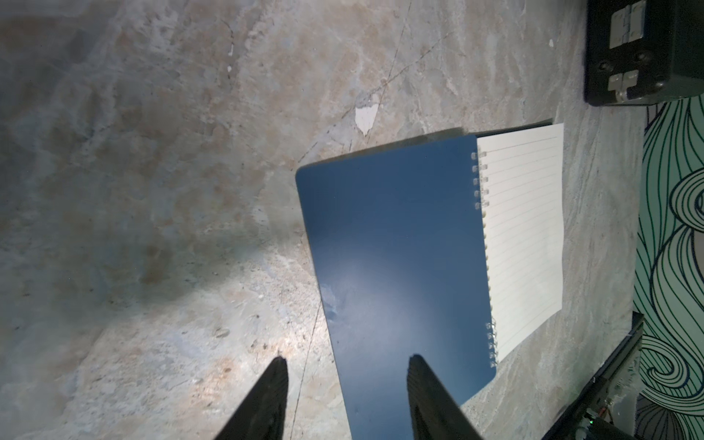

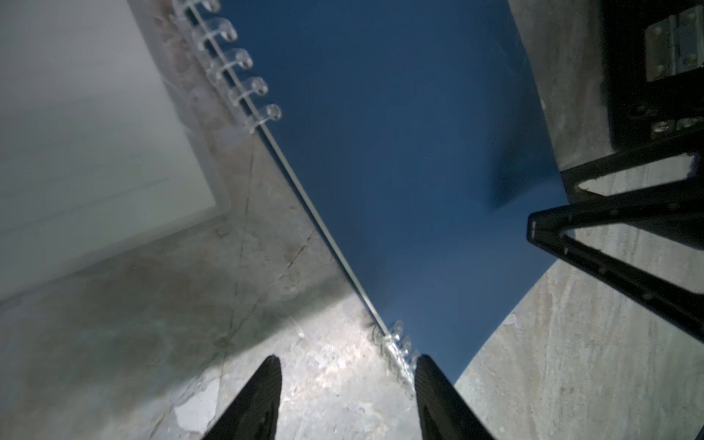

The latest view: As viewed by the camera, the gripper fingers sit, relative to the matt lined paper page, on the right.
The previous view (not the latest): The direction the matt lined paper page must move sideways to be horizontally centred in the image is left.
